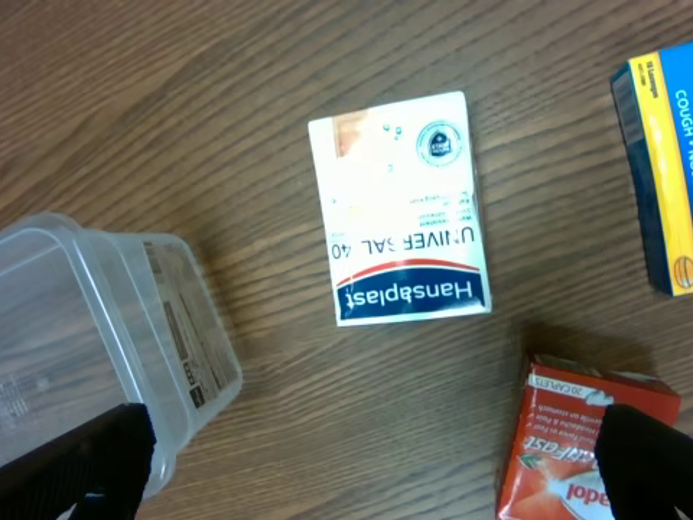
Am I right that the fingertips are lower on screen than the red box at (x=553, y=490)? No.
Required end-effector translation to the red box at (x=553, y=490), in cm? Right by 9.3cm, down by 13.3cm and forward by 9.4cm.
